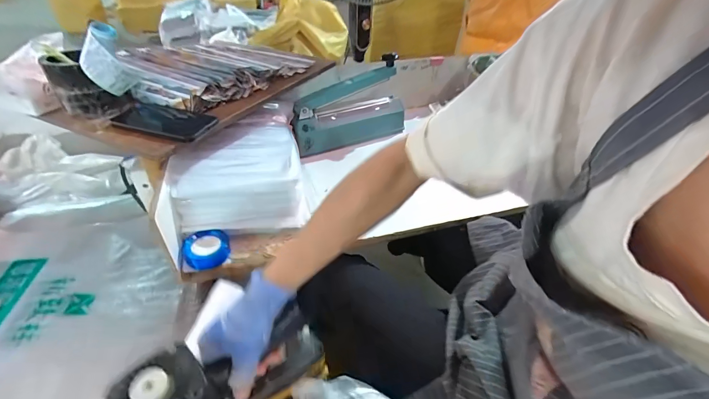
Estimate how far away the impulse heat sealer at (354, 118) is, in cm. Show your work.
Endpoints: (292, 129), (401, 101)
Real size ≈ 26.7 cm
Size in the image = √((401 - 292)² + (129 - 101)²) = 113 px
Focal length ≈ 330 px
Distance from the camera = focal length × real size / size in the image = 330 × 26.7 / 113 = 78.0 cm
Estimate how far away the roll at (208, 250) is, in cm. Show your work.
Endpoints: (181, 250), (230, 250)
Real size ≈ 7.9 cm
Size in the image = 230 - 181 = 49 px
Distance from the camera = focal length × real size / size in the image = 330 × 7.9 / 49 = 53.2 cm
